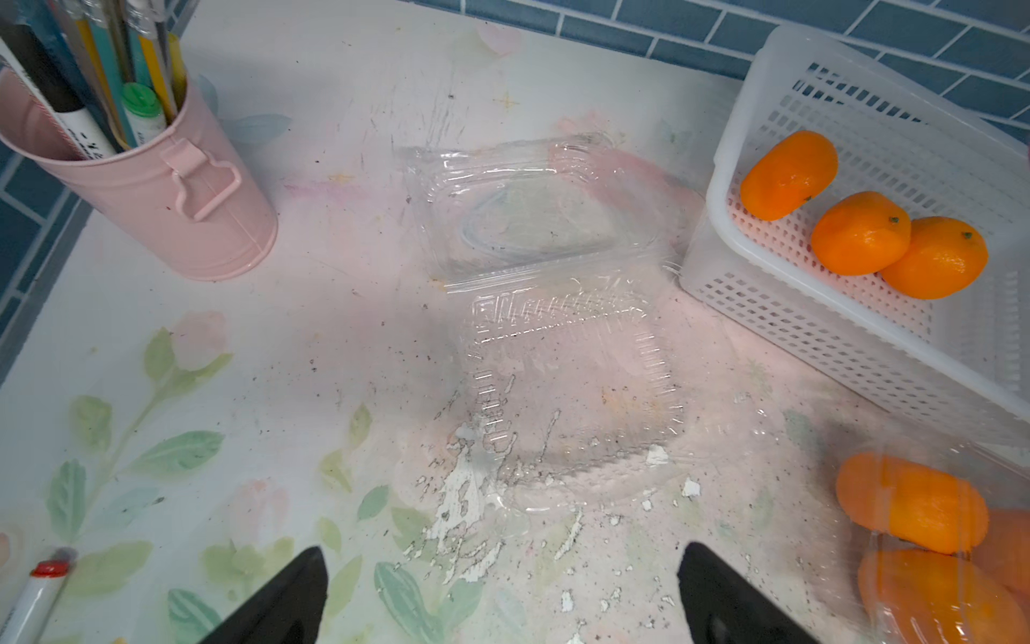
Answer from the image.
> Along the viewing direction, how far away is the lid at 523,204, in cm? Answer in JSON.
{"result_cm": 35.8}
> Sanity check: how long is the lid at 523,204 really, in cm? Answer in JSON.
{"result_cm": 22.5}
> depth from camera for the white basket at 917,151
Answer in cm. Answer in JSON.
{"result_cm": 34.8}
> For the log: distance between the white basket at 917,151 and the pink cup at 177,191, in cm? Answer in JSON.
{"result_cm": 61.8}
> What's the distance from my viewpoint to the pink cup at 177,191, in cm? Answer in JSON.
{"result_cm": 22.0}
